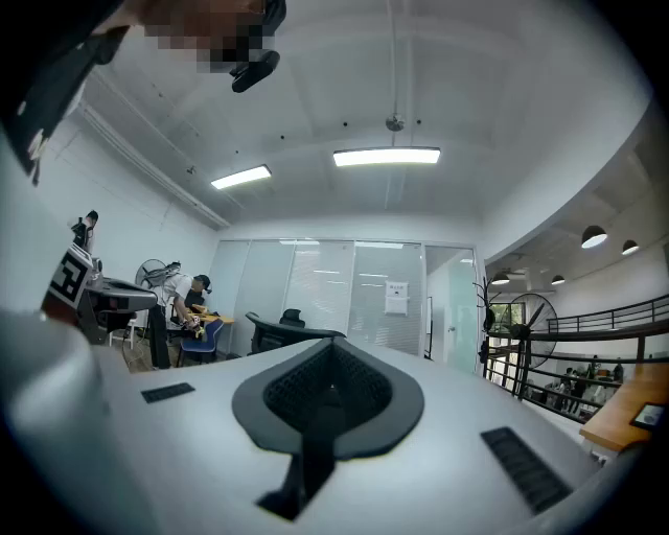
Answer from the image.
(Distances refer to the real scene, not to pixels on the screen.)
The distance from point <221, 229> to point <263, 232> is 1.36 metres.
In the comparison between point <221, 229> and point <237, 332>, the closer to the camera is point <237, 332>.
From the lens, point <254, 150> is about 2.08 metres away.
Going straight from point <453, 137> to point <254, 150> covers 2.91 metres.
